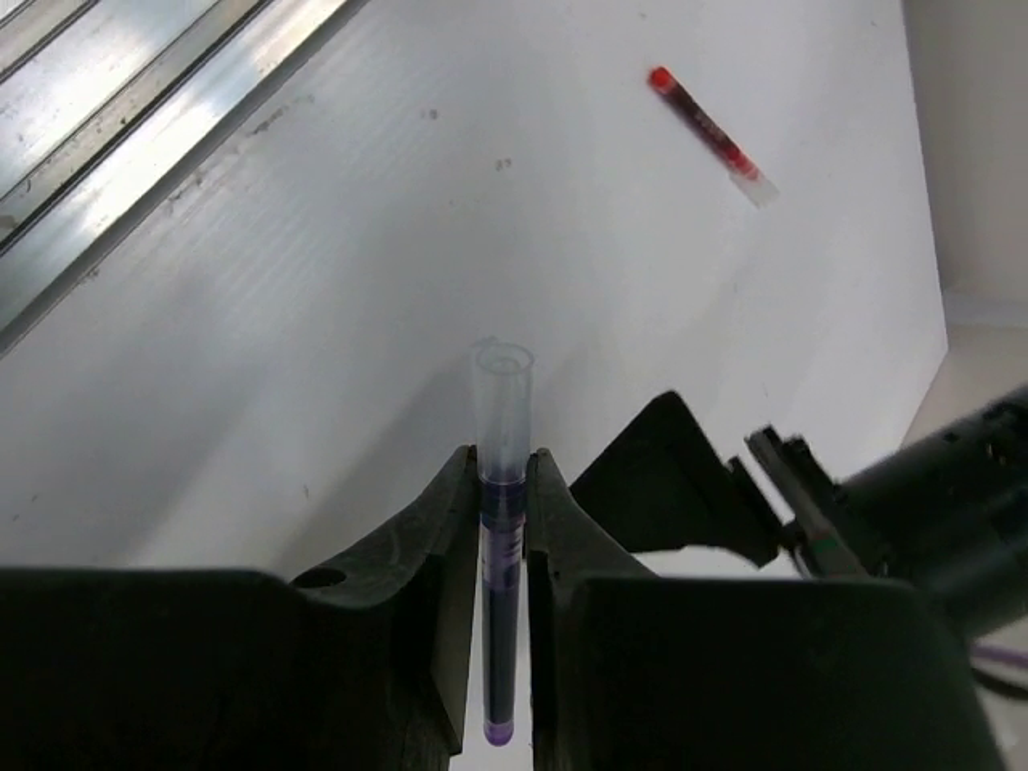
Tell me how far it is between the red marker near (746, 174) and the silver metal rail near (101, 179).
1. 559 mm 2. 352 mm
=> 2
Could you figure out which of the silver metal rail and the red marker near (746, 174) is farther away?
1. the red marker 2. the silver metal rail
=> 1
